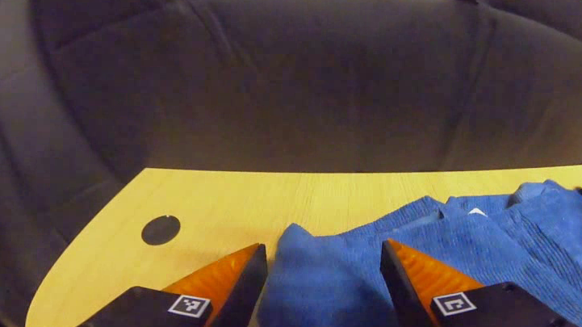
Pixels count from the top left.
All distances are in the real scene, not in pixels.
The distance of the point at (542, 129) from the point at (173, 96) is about 19.6 inches.
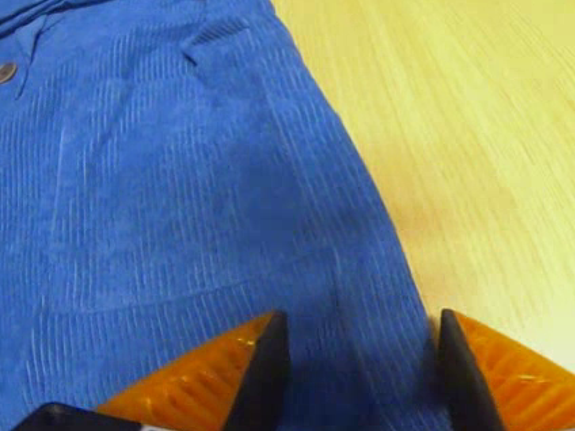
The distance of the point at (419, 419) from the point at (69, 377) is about 5.3 inches.
